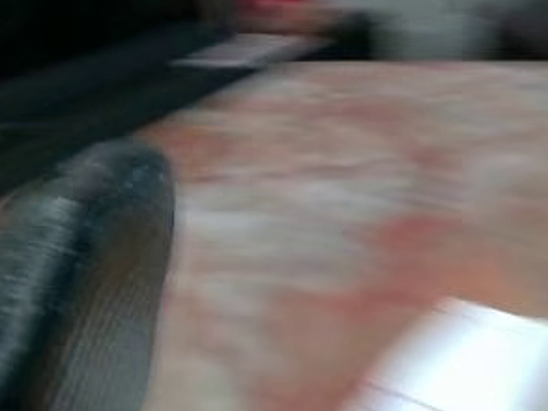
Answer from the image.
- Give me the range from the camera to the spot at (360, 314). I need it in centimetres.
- The distance from the camera to the spot at (360, 314) is 40.5cm.
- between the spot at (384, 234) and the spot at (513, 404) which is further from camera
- Of the spot at (384, 234) and the spot at (513, 404), the one with the larger depth is the spot at (384, 234).
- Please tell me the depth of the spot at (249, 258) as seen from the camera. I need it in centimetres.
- The depth of the spot at (249, 258) is 49.1cm.
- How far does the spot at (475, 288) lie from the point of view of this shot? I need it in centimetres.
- The range from the camera to the spot at (475, 288) is 41.0cm.
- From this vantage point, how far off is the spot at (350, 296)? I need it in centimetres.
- The camera is separated from the spot at (350, 296) by 42.6cm.
